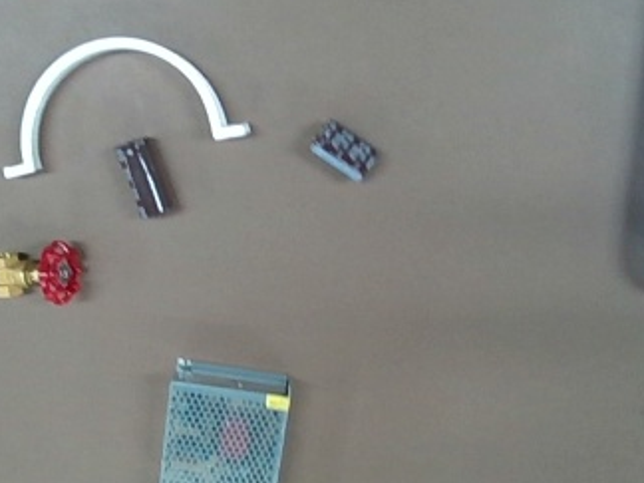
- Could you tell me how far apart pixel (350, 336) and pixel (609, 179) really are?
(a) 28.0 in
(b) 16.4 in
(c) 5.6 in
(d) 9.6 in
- (d)
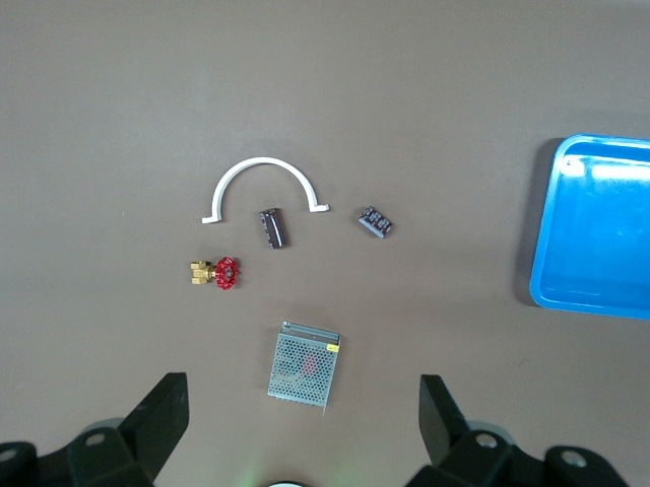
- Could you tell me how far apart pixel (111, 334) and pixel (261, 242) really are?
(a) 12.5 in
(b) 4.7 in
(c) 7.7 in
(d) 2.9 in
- (a)
